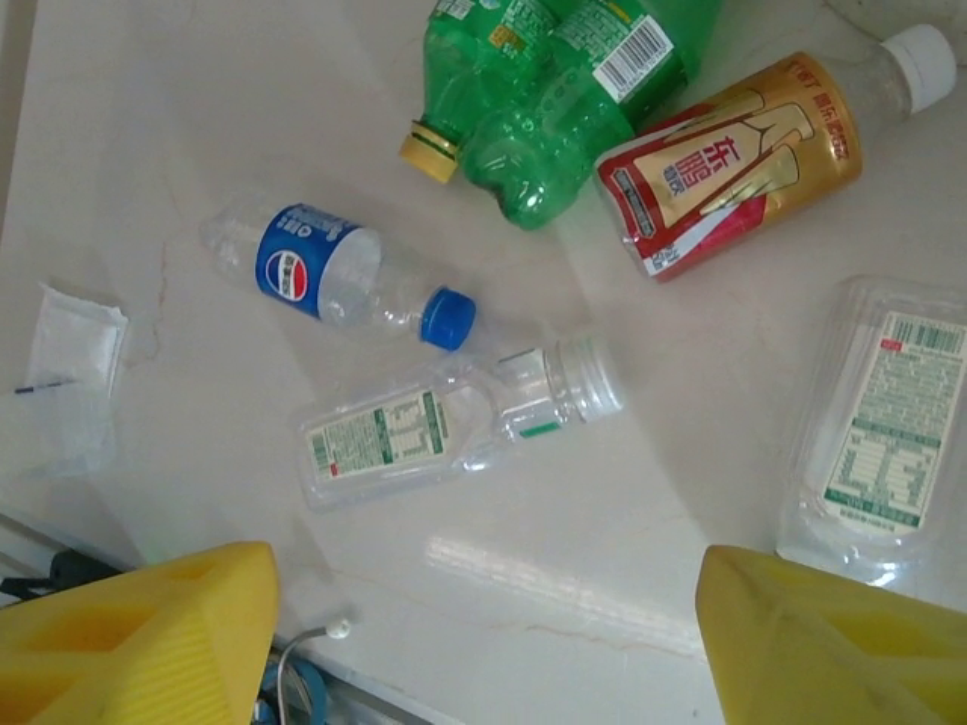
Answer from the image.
### Along the viewing direction, how far away is the blue cap? No need to be exact.
30 centimeters

### Along the viewing direction, how far away is the green-and-white label near (895, 446)? No need to be exact.
20 centimeters

### Not the length, the width: how wide is the blue cap? No need to be exact.
3 centimeters

### The blue label near (299, 240) is how far from the camera? No need to be exact.
30 centimeters

